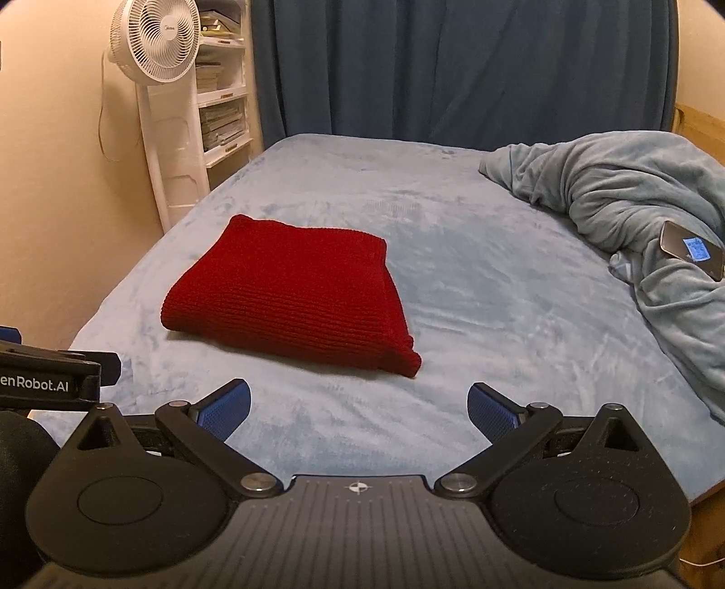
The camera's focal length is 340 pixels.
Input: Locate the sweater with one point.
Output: (290, 290)
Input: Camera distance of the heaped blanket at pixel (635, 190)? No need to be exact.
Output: 21 inches
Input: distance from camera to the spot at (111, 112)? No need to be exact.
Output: 30 inches
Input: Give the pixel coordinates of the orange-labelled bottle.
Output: not visible
